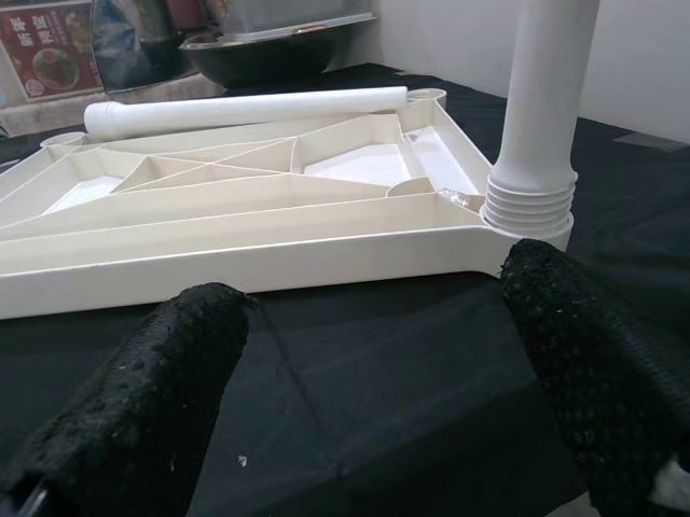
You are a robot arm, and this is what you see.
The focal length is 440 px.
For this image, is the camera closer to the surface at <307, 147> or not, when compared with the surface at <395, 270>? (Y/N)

N

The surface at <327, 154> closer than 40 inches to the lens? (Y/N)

Y

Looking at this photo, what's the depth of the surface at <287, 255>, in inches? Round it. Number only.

10

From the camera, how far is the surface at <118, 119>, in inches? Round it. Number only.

18

